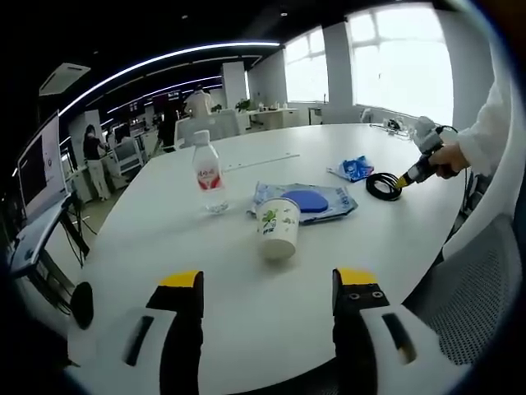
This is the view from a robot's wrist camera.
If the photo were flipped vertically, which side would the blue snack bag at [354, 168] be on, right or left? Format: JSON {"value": "right"}
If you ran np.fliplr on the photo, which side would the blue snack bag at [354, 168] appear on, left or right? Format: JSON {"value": "left"}
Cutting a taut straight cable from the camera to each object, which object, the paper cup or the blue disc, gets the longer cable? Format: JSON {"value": "the blue disc"}
